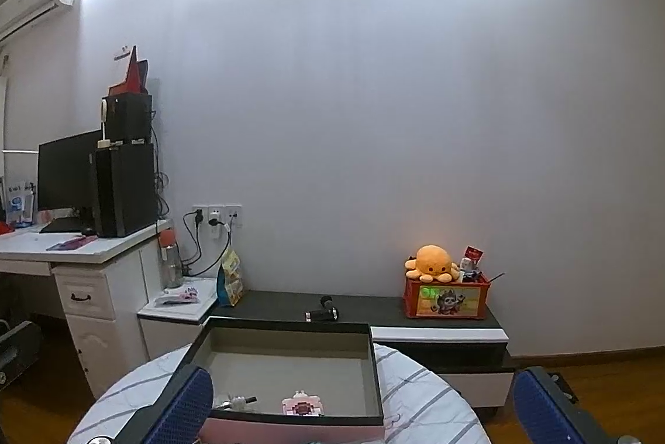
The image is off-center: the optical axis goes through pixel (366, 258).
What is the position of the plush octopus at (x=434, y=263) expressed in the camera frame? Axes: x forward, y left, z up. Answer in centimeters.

136.9, -28.4, 1.4

